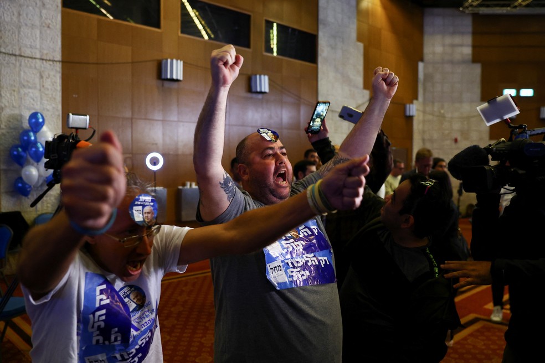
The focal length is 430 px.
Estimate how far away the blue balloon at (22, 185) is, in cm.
577.3
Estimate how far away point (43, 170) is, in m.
5.934
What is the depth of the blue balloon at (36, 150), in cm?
571.5
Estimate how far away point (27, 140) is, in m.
5.695
